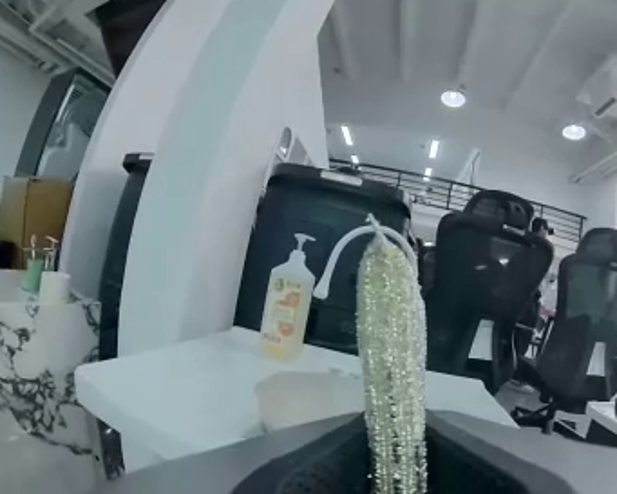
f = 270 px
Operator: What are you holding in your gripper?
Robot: A long, glittery, pale yellow-green item with a white loop
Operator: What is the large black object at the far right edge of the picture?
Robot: An office chair
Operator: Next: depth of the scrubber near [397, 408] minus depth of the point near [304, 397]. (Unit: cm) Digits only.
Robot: -37.9
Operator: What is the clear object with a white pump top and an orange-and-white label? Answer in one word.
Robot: Bottle
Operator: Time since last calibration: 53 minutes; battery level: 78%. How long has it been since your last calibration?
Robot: It has been 53 minutes since my last calibration.
